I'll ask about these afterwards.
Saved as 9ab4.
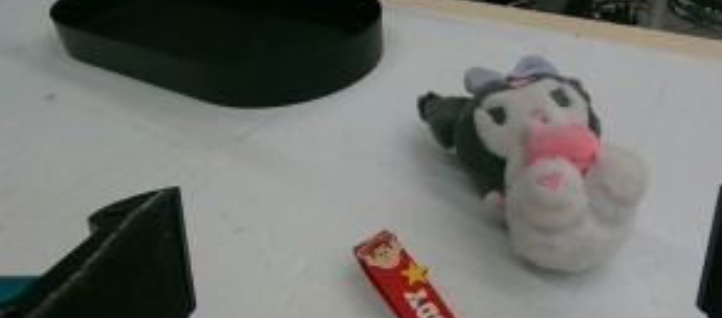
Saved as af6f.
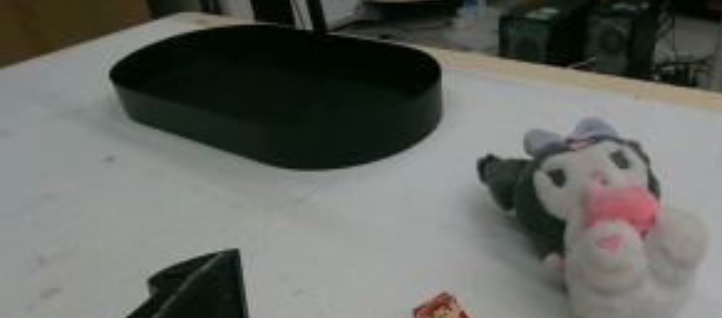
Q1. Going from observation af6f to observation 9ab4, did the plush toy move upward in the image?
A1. Yes.

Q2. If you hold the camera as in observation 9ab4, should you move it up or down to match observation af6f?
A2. Up.

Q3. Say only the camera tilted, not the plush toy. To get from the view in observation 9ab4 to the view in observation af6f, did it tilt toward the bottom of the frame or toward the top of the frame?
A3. Toward the top of the frame.

